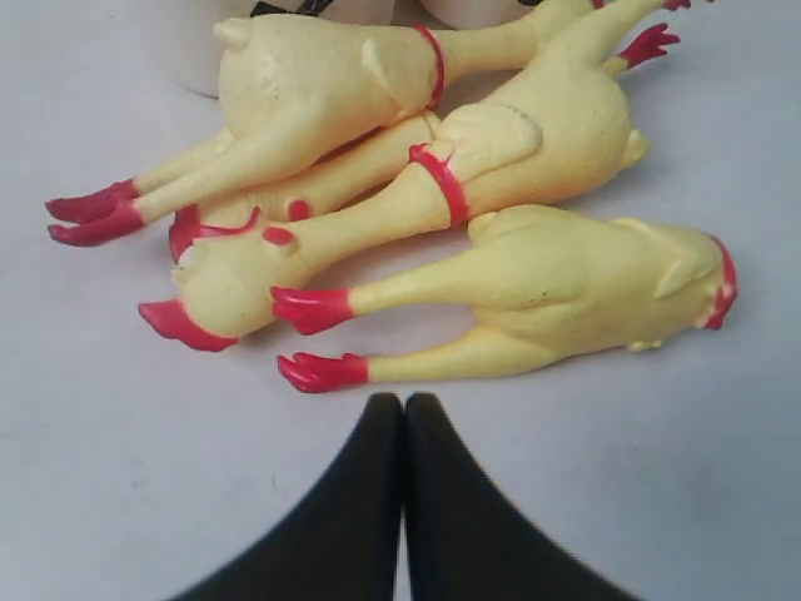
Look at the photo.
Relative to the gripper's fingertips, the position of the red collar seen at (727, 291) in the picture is higher.
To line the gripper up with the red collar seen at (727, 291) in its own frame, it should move 15.8 centimetres right and 4.3 centimetres down.
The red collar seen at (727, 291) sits 24.3 centimetres from the gripper's fingertips.
